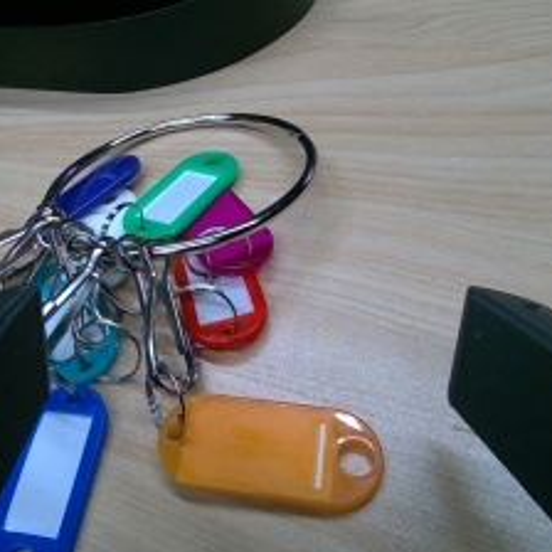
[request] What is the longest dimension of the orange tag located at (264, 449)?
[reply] Judging from the image, the orange tag located at (264, 449) is about 5 cm long.
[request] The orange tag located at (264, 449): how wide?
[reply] The width of the orange tag located at (264, 449) is 2 cm.
